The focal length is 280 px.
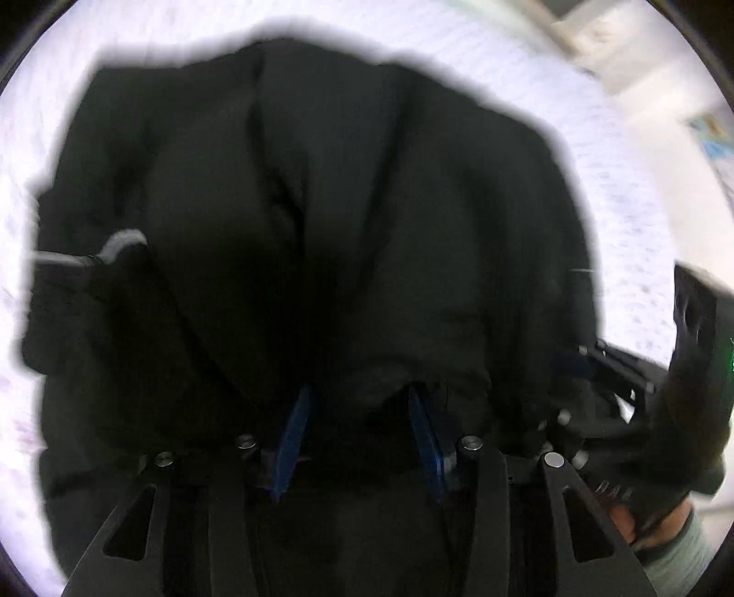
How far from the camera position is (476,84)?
314 millimetres

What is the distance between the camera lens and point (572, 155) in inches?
14.46

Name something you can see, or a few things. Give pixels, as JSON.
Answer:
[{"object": "large black jacket", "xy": [367, 206]}, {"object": "white cover", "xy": [619, 206]}]

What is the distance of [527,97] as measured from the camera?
35.6cm
